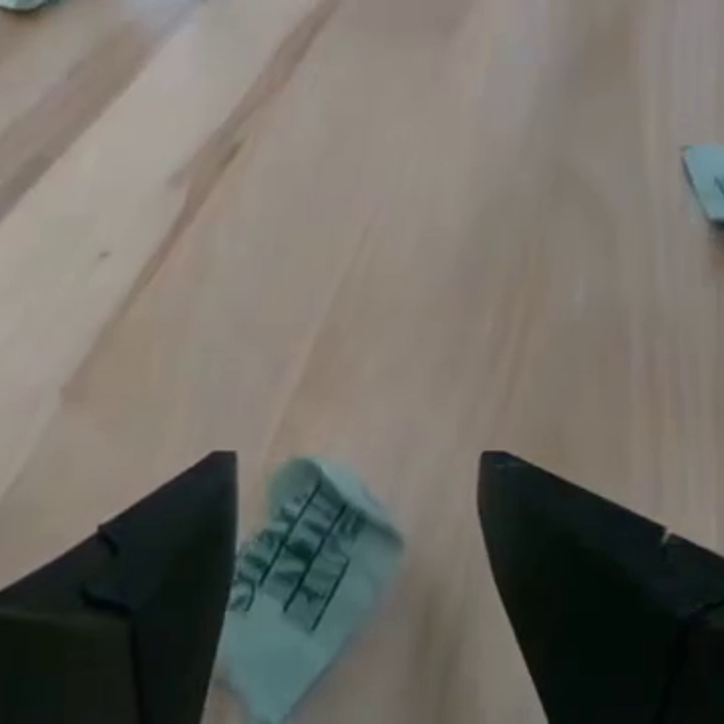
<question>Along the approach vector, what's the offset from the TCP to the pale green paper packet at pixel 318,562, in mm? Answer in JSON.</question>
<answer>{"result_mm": 6}</answer>
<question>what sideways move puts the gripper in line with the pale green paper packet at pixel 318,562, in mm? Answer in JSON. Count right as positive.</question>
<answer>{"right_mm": -6}</answer>
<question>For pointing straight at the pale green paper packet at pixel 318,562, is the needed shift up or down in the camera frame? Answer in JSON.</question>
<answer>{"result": "down"}</answer>
